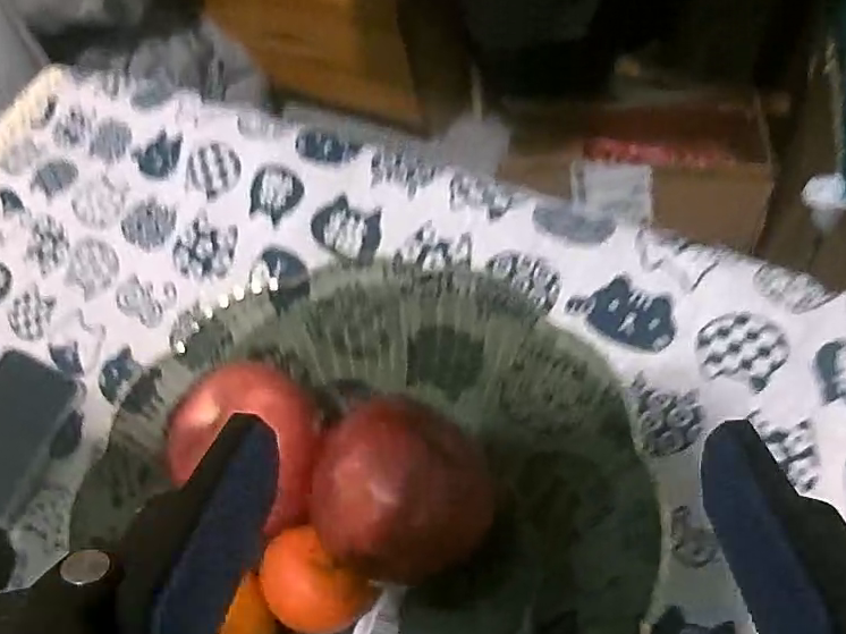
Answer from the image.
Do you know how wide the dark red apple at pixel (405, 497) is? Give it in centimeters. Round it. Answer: 7
